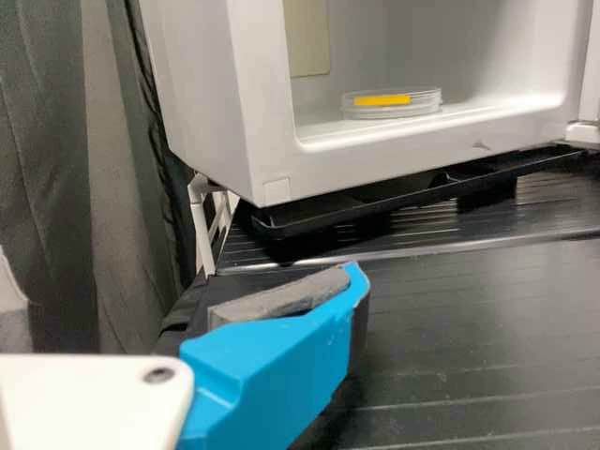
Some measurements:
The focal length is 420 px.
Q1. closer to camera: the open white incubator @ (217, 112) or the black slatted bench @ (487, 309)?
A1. the black slatted bench

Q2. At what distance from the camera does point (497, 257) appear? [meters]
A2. ~0.265 meters

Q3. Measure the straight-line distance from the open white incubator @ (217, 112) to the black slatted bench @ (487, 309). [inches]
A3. ~8.1 inches

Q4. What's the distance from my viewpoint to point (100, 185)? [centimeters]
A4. ~70.9 centimeters

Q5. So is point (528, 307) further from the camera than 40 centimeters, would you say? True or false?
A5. false

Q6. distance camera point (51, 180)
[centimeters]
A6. ~61.1 centimeters

